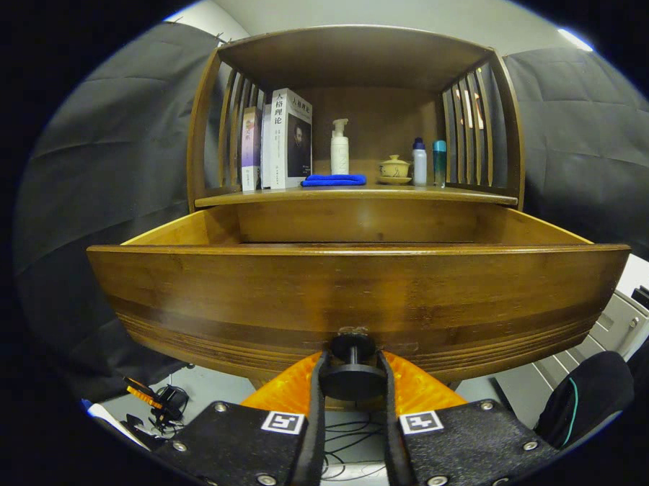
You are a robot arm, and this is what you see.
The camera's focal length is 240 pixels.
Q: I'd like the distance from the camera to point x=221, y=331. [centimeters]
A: 15.5 centimeters
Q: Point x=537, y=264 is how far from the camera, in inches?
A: 4.2 inches
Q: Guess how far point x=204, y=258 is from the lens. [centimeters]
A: 13.6 centimeters
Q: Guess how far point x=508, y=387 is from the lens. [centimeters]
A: 53.6 centimeters
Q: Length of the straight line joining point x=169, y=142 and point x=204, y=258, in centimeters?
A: 100.7 centimeters
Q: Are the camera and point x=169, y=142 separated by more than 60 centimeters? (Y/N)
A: Y
